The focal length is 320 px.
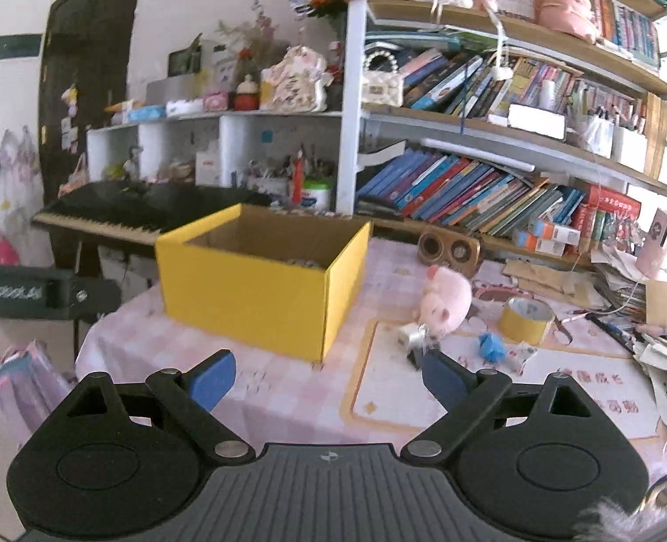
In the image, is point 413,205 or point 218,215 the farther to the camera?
point 413,205

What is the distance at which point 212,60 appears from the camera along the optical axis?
102.0 cm

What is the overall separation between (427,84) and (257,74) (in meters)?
0.482

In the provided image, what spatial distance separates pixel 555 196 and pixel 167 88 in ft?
4.644

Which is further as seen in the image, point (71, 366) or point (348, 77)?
point (71, 366)

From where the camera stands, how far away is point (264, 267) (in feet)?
1.108

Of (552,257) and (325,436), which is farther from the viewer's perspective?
(552,257)

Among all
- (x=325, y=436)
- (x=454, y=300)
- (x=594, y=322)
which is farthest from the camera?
(x=594, y=322)

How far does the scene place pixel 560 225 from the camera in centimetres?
68.8

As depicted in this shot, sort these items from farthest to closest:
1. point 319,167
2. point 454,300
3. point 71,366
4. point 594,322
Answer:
point 71,366
point 319,167
point 594,322
point 454,300

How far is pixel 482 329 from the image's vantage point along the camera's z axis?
1.497ft

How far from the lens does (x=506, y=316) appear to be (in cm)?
44.7

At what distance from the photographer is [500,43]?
0.529 meters

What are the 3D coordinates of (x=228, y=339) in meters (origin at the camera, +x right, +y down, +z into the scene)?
(-0.132, 0.086, 0.393)

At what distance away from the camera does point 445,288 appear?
0.428 meters

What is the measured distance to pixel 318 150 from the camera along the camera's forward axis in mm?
1034

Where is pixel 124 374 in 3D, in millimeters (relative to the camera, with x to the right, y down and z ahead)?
(-290, 143, 371)

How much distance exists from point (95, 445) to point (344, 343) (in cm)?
37.2

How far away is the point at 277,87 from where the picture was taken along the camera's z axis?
2.393 ft

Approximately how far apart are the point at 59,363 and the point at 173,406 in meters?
1.691

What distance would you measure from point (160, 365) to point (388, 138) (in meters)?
0.892

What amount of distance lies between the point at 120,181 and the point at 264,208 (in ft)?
2.840

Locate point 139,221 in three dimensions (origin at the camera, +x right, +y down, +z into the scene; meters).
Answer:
(-0.524, -0.136, 0.771)
